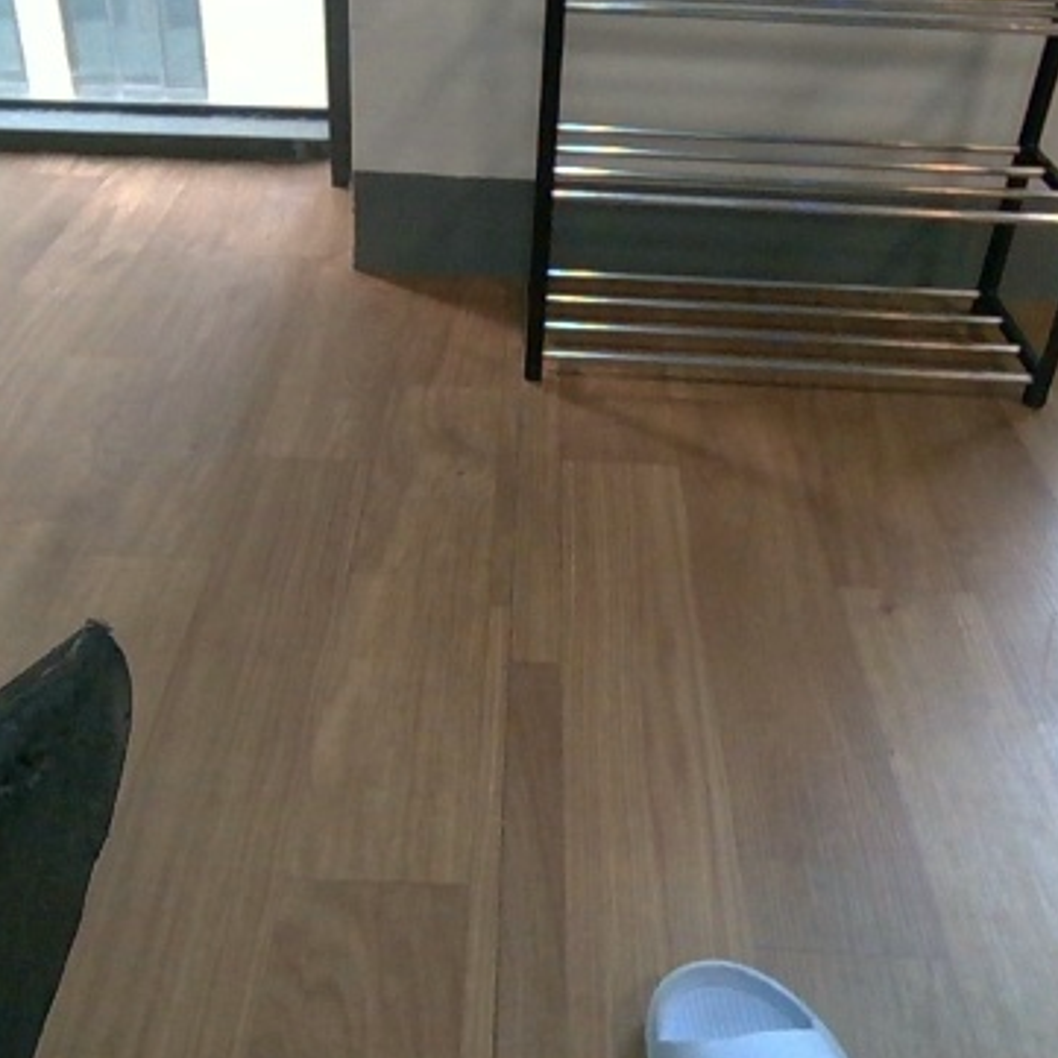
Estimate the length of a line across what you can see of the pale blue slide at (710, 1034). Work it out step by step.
Actual size ≈ 8.9 cm
Edges: (646, 1034), (830, 1034)
Size in the image = 830 - 646 = 184 px
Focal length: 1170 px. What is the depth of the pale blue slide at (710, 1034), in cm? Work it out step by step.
Distance from the camera = focal length * actual size / size in the image = 1170 * 8.9 / 184 = 56.6 cm
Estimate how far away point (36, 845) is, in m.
0.083
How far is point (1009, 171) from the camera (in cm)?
121.3
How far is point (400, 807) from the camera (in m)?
0.697
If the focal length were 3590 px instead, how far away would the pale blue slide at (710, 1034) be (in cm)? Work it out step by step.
Distance from the camera = focal length * actual size / size in the image = 3590 * 8.9 / 184 = 173.6 cm
